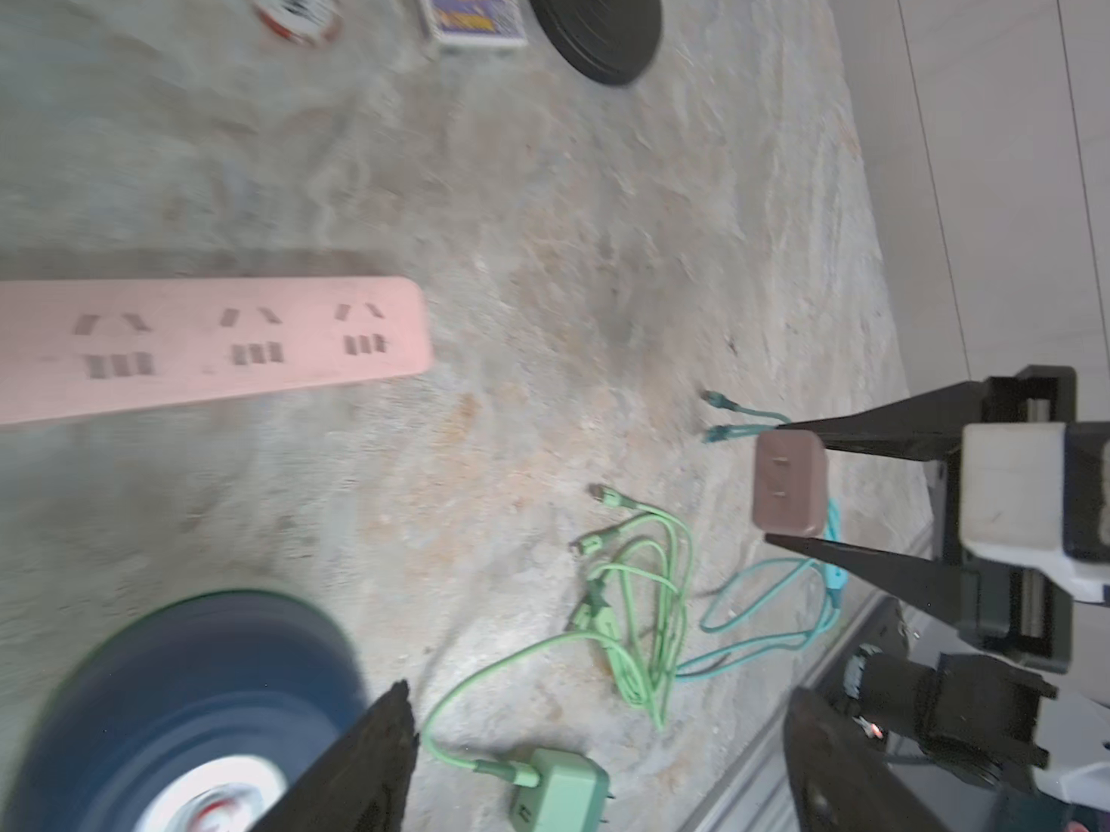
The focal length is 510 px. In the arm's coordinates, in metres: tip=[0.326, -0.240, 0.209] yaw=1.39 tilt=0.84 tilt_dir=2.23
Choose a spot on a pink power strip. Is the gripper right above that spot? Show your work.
Pink power strip: at (10, 352)
Where the gripper would land: (367, 569)
Gap right in the picture: about -0.118 m
Gap up in the picture: about 0.080 m
Picture right, in the arm's axes = (cos(yaw), sin(yaw)) = (cos(1.39), sin(1.39)) = (0.180, 0.984)
Picture up, in the arm's axes = (-sin(yaw), cos(yaw)) = (-0.984, 0.180)
Move = gap right * picture right + gap up * picture up = -0.118 * (0.180, 0.984) + 0.080 * (-0.984, 0.180) = (-0.100, -0.102) m
Goal = tip + move = (0.326, -0.240) + (-0.100, -0.102) = (0.226, -0.342) m
Length of the move = sqrt((-0.100)^2 + (-0.102)^2) = 0.143 m
Lined up (within 0.02 m)? 0.143 >= 0.02, so no
